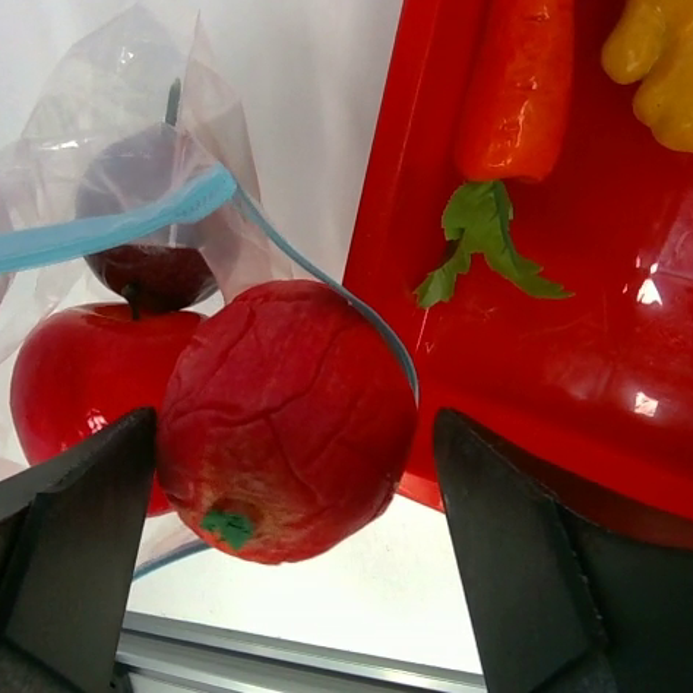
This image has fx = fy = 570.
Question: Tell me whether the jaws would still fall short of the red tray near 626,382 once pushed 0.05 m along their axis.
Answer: yes

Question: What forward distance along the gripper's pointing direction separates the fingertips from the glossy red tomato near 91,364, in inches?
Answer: 0.7 in from the fingertips.

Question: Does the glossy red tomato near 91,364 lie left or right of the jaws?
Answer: Left, judging by the image.

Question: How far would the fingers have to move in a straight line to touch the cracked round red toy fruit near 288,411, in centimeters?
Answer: I'd put it at 3.1 cm.

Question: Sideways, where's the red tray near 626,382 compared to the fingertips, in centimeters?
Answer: That's 14.7 cm right.

